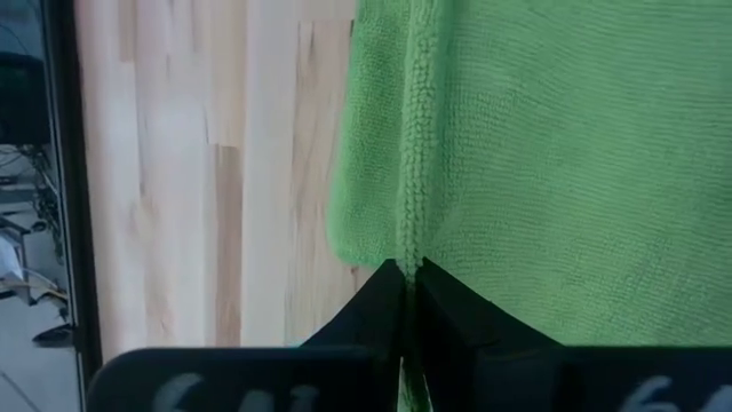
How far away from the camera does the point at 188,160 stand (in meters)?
0.29

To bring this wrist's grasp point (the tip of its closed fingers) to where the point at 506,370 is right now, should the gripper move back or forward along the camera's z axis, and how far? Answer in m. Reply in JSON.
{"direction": "back", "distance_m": 0.063}

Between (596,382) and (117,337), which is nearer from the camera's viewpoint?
(596,382)

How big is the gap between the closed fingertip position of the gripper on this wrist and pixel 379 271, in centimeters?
1.8

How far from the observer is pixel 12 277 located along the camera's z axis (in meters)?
2.41

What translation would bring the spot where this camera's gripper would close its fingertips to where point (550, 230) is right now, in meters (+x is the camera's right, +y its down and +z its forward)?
(0.068, -0.010, 0.049)

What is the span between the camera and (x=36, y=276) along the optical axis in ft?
7.82

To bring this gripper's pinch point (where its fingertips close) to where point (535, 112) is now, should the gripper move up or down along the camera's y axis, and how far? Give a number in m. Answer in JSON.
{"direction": "up", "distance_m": 0.060}

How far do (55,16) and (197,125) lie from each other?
8.11 inches

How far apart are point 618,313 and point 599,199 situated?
4.7 centimetres

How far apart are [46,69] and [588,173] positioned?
0.46m

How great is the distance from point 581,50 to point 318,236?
0.16 metres

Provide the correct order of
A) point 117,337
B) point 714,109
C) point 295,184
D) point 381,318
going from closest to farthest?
point 381,318
point 714,109
point 295,184
point 117,337

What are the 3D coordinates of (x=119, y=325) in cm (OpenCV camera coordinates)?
(-26.8, 12.4, 39.3)

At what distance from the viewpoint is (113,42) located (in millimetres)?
316

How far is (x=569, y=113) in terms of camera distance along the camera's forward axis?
0.493 feet

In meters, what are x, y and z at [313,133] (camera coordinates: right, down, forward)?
(-0.033, -0.046, 0.221)

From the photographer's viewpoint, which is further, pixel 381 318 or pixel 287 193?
pixel 287 193

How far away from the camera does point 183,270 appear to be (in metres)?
0.32

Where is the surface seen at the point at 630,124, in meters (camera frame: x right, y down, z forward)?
(0.100, -0.033, 0.140)

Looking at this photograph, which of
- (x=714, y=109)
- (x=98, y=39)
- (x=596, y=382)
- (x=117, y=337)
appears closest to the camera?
(x=596, y=382)

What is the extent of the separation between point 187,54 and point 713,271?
0.32 metres

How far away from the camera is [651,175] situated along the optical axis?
139mm

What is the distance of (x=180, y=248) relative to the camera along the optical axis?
1.029ft

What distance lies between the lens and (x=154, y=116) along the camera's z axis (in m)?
0.30

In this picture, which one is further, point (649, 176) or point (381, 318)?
point (649, 176)

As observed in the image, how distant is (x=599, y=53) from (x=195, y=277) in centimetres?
31.2
